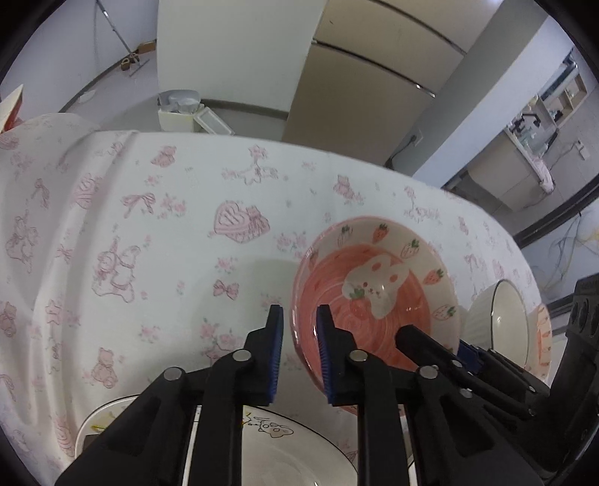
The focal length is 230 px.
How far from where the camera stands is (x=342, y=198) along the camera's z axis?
8.97 inches

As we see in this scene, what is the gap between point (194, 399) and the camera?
64 millimetres

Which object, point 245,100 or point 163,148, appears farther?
point 245,100

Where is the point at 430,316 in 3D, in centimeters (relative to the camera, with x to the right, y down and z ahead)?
(9.9, 4.7, 14.7)

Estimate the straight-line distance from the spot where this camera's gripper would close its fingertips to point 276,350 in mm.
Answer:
42

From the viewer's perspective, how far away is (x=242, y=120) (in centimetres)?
123.8

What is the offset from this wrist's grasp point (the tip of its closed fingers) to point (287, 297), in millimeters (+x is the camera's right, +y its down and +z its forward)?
(-8, -1, 43)

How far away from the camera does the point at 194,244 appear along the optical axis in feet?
0.554

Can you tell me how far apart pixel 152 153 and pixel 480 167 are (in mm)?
1532

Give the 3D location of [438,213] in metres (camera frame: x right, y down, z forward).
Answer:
(0.194, -0.055, 0.272)

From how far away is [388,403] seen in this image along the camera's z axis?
0.180ft

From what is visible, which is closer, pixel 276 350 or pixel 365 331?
pixel 276 350

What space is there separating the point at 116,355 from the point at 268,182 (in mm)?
201

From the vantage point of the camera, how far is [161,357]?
13.0 centimetres

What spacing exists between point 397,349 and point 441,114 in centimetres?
131.2

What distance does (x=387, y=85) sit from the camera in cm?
63.8

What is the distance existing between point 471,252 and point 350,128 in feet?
2.630

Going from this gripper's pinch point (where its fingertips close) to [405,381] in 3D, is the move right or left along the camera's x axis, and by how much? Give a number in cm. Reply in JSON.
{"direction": "right", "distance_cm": 3.9}

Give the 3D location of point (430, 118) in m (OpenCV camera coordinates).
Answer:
(0.755, -0.769, 0.985)

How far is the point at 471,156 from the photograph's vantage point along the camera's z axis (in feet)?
3.008

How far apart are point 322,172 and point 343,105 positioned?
73.9 cm

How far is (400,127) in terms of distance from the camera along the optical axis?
809mm

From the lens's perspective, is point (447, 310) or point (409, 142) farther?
point (409, 142)

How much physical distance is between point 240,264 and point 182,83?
159.0 cm

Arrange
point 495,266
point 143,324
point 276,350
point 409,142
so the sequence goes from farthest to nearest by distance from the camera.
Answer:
1. point 409,142
2. point 495,266
3. point 143,324
4. point 276,350

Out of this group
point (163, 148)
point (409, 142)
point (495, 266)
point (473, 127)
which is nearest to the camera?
point (163, 148)

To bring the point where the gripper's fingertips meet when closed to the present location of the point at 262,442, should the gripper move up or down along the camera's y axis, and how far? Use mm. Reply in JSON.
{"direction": "down", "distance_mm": 82}
